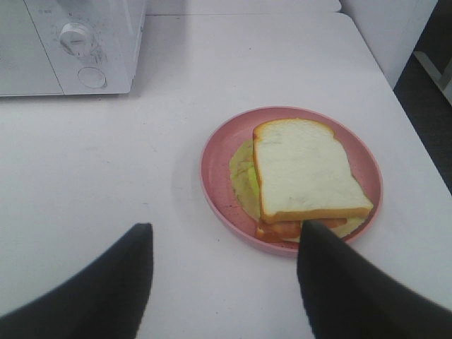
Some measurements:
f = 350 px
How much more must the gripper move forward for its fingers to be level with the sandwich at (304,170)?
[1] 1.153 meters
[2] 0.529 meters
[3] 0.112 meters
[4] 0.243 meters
4

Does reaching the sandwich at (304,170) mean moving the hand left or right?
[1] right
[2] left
1

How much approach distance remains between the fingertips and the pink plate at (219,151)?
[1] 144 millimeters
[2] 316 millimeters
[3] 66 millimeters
2

